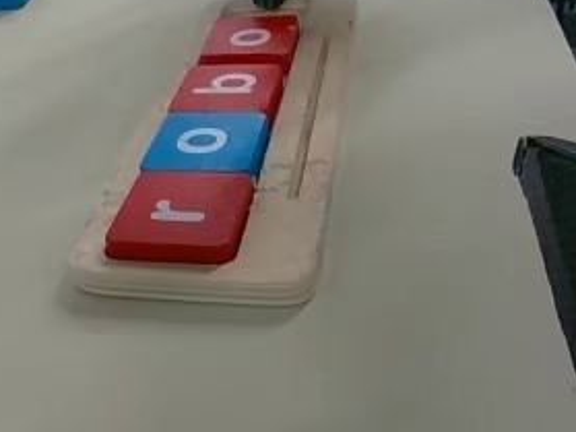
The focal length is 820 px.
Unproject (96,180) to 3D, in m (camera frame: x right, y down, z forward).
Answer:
(-0.058, -0.010, 0.241)

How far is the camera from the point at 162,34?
1.018 feet

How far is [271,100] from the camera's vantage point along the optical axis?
25.0 cm

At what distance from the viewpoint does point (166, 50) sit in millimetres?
301

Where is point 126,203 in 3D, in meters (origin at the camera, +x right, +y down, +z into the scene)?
(-0.043, -0.003, 0.211)

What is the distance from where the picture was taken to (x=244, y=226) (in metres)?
0.206

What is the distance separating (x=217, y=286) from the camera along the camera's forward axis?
192 mm

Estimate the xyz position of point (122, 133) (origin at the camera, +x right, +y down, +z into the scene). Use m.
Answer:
(-0.055, -0.027, 0.262)

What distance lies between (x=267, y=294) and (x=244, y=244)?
0.052 feet

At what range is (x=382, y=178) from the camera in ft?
0.752

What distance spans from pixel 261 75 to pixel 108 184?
0.223 feet

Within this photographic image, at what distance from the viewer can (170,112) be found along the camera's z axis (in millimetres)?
248

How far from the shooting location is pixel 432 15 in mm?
303

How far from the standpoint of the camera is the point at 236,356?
0.182 m
